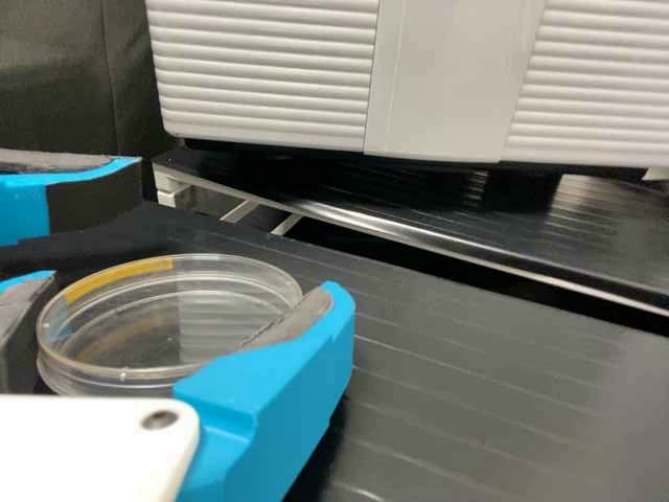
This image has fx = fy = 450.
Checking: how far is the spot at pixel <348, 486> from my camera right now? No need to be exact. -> The depth is 15 centimeters.
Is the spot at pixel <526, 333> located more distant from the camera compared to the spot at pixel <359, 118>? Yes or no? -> no
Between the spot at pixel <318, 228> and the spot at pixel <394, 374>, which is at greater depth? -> The spot at pixel <318, 228>, by depth.
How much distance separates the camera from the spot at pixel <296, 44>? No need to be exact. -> It's about 27 centimeters away.
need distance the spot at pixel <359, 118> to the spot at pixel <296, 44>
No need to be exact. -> Looks like 6 centimeters.
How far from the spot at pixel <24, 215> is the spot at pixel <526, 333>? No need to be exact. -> The distance is about 23 centimeters.
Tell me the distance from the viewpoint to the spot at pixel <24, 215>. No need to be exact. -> Roughly 20 centimeters.
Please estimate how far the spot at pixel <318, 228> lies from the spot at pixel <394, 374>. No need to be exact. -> Roughly 16 centimeters in a straight line.
